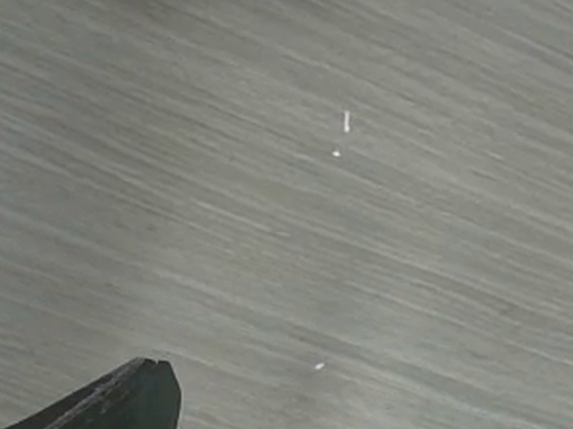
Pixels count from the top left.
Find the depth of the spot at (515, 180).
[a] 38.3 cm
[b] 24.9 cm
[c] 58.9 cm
a
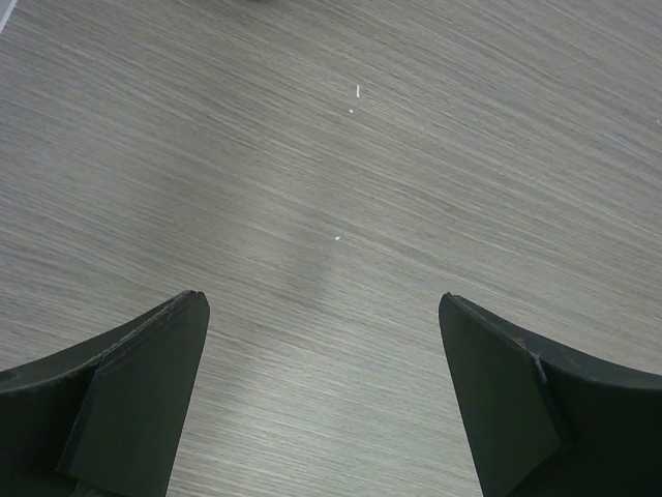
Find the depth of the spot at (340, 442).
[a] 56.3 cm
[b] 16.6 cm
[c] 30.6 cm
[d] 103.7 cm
c
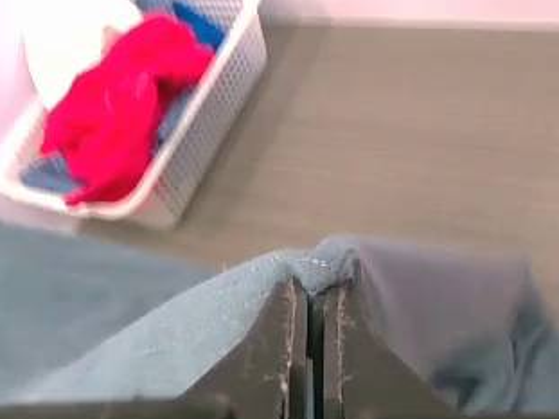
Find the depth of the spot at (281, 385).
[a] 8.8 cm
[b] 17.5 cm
a
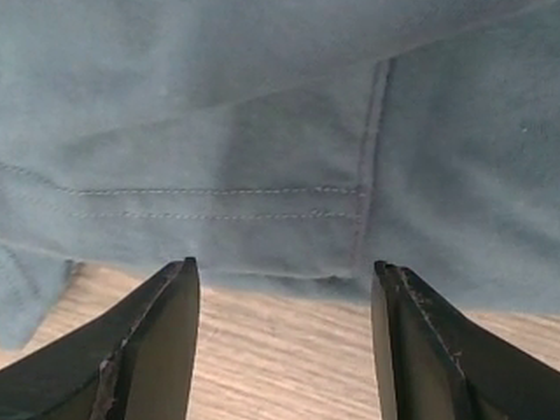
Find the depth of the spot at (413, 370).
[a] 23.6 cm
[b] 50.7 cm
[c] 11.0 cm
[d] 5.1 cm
c
